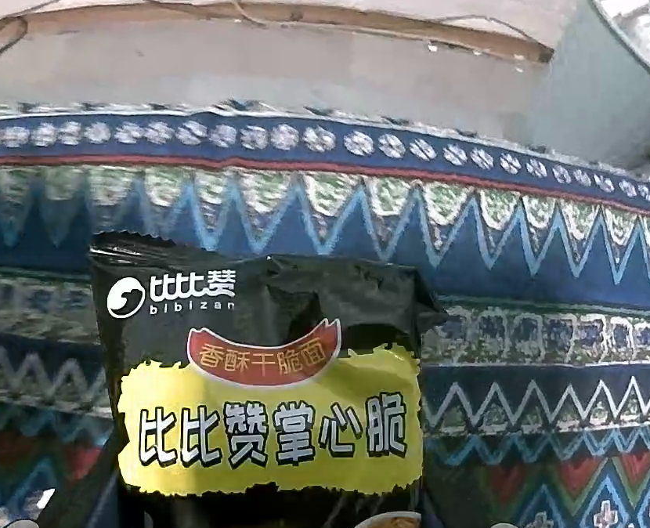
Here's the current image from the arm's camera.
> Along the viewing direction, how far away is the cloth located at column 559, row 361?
19.6 centimetres.
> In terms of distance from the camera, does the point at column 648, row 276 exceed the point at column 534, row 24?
No.
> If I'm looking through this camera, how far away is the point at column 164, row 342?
9.6 centimetres.
